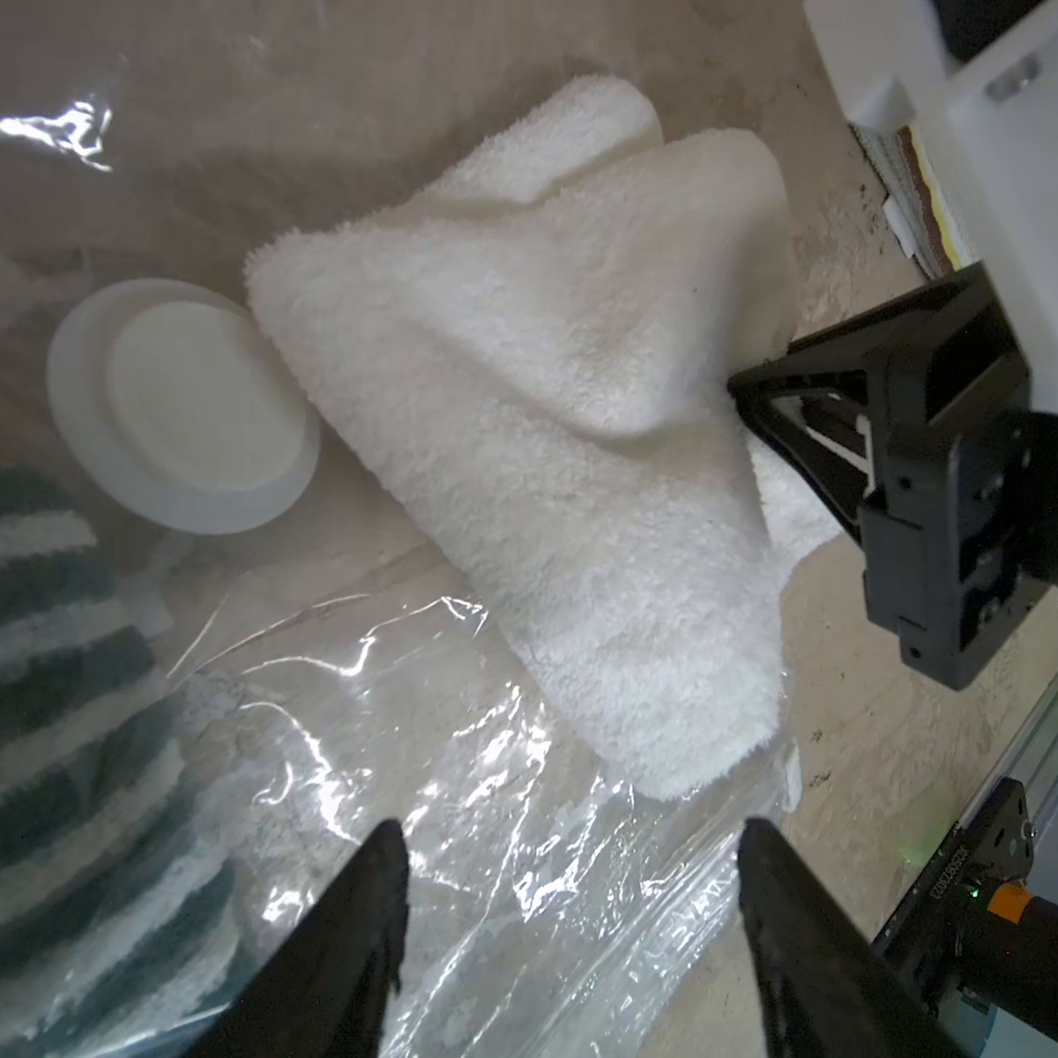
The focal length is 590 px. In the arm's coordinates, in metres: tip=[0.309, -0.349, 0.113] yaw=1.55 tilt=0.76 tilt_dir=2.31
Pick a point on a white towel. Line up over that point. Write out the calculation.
White towel: at (538, 438)
Spot straight below the gripper: (395, 709)
Offset right in the image ≈ 0.022 m
Offset up in the image ≈ 0.071 m
Image right, in the arm's axes = (cos(yaw), sin(yaw)) = (cos(1.55), sin(1.55)) = (0.021, 1.000)
Image up, in the arm's axes = (-sin(yaw), cos(yaw)) = (-1.000, 0.021)
Move = offset right × image right + offset up × image up = 0.022 × (0.021, 1.000) + 0.071 × (-1.000, 0.021) = (-0.071, 0.023) m
Target = tip + move = (0.309, -0.349) + (-0.071, 0.023) = (0.238, -0.326) m
Distance to move = √((-0.071)² + 0.023²) = 0.075 m
Lined up already (within 0.02 m)? 0.075 ≥ 0.02, so no
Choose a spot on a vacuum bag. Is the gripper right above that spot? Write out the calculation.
Vacuum bag: at (474, 732)
Spot straight below the gripper: (395, 709)
Offset right in the image ≈ 0.026 m
Offset up in the image ≈ -0.011 m
Image right, in the arm's axes = (cos(yaw), sin(yaw)) = (cos(1.55), sin(1.55)) = (0.021, 1.000)
Image up, in the arm's axes = (-sin(yaw), cos(yaw)) = (-1.000, 0.021)
Move = offset right × image right + offset up × image up = 0.026 × (0.021, 1.000) + (-0.011) × (-1.000, 0.021) = (0.012, 0.026) m
Target = tip + move = (0.309, -0.349) + (0.012, 0.026) = (0.321, -0.323) m
Distance to move = √(0.012² + 0.026²) = 0.029 m
Lined up (within 0.02 m)? 0.029 ≥ 0.02, so no
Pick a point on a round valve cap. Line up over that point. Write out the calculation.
Round valve cap: at (181, 403)
Spot straight below the gripper: (395, 709)
Offset right in the image ≈ -0.054 m
Offset up in the image ≈ 0.074 m
Image right, in the arm's axes = (cos(yaw), sin(yaw)) = (cos(1.55), sin(1.55)) = (0.021, 1.000)
Image up, in the arm's axes = (-sin(yaw), cos(yaw)) = (-1.000, 0.021)
Move = offset right × image right + offset up × image up = -0.054 × (0.021, 1.000) + 0.074 × (-1.000, 0.021) = (-0.075, -0.052) m
Target = tip + move = (0.309, -0.349) + (-0.075, -0.052) = (0.234, -0.401) m
Distance to move = √((-0.075)² + (-0.052)²) = 0.091 m
Lined up already (within 0.02 m)? 0.091 ≥ 0.02, so no
